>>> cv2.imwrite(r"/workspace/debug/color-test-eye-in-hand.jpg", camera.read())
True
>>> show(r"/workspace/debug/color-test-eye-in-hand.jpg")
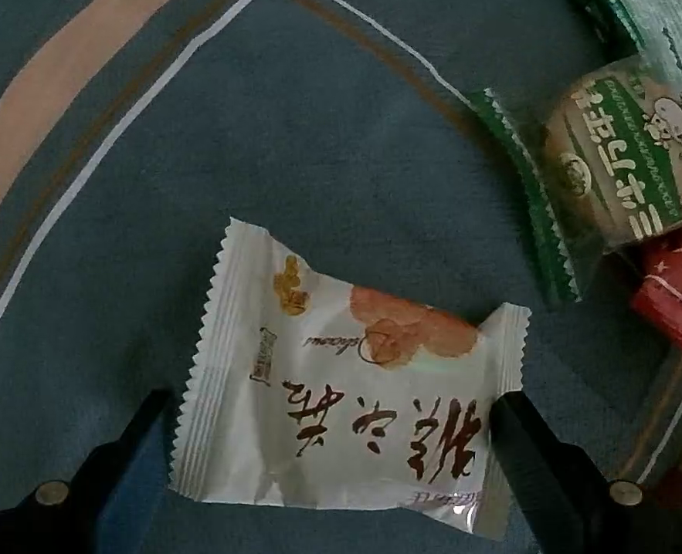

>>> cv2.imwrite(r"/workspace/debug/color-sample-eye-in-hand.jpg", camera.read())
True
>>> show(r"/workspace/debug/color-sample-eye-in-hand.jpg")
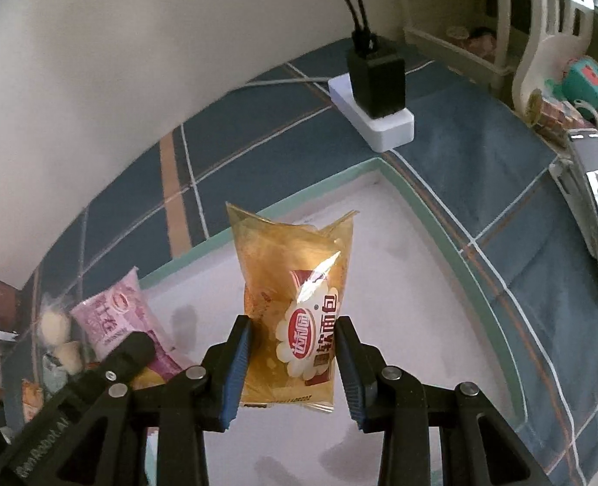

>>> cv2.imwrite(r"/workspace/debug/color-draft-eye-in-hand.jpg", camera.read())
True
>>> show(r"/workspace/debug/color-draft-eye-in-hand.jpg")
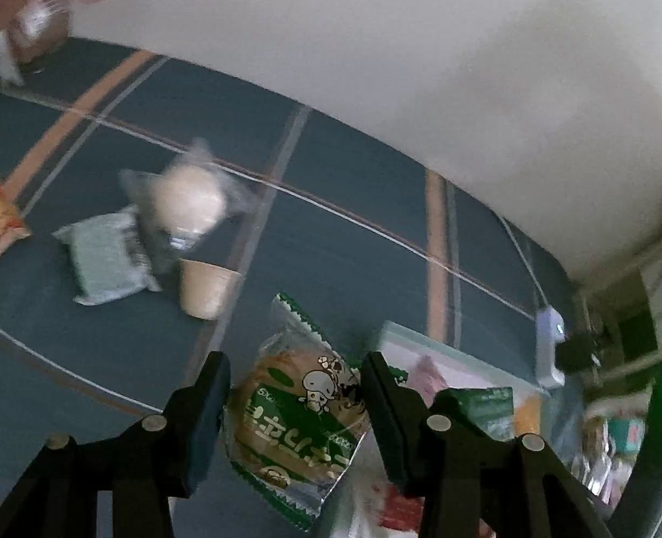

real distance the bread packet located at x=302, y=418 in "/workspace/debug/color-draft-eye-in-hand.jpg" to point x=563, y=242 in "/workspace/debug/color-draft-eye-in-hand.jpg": 639 millimeters
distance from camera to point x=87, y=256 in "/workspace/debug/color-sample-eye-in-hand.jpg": 312 millimeters
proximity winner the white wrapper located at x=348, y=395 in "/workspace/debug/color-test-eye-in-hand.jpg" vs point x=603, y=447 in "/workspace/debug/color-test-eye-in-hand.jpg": the white wrapper located at x=348, y=395 in "/workspace/debug/color-test-eye-in-hand.jpg"
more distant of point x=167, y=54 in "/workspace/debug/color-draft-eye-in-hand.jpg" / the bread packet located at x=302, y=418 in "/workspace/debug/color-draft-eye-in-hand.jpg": point x=167, y=54 in "/workspace/debug/color-draft-eye-in-hand.jpg"
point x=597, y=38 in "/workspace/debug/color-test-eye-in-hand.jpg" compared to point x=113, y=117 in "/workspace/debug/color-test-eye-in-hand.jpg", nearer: point x=113, y=117 in "/workspace/debug/color-test-eye-in-hand.jpg"
